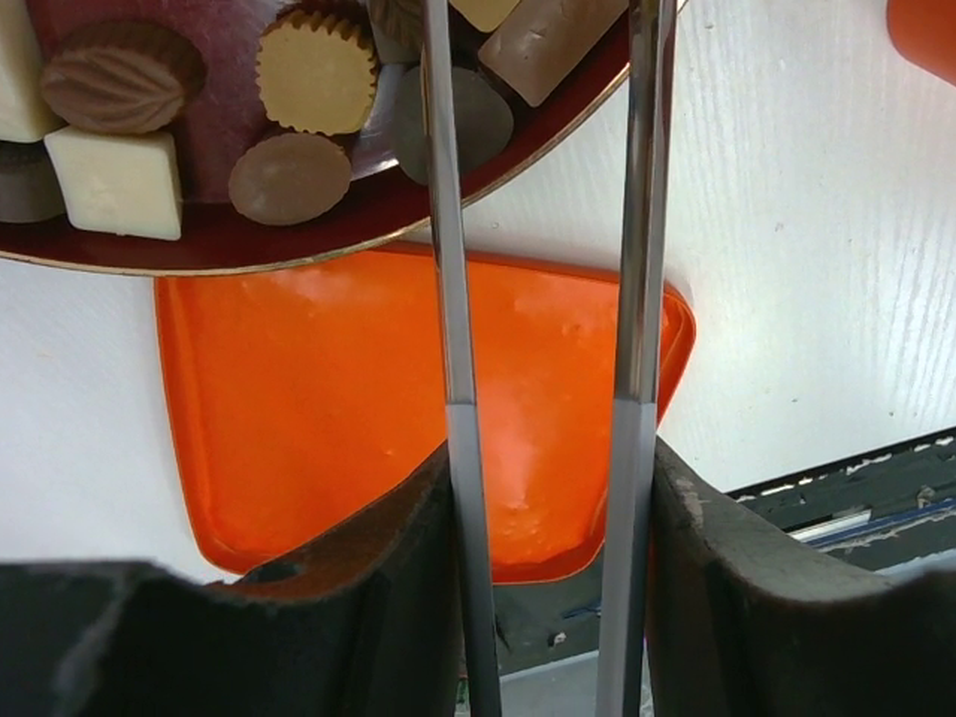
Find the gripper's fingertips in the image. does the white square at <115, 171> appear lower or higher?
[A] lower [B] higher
B
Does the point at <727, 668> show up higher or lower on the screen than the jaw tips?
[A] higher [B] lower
B
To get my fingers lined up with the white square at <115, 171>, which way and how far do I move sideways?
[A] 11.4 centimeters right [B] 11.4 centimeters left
B
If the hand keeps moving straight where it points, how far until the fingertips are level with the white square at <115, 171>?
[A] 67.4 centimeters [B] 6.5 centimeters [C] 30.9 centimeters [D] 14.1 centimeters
B
